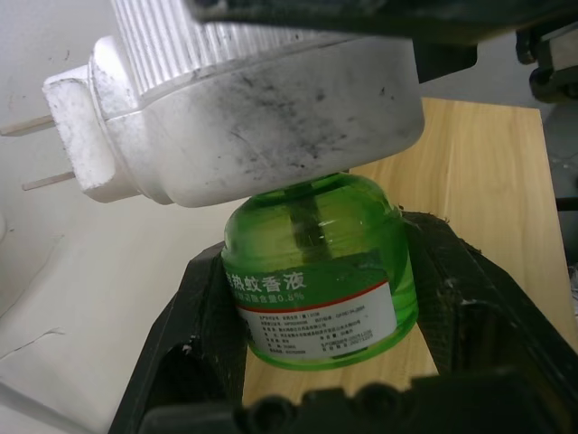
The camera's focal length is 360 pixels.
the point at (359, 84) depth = 56mm
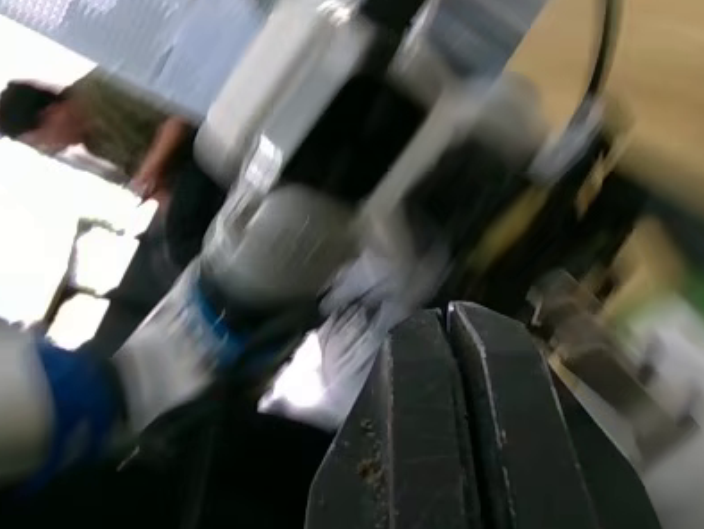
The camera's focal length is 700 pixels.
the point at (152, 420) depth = 356mm
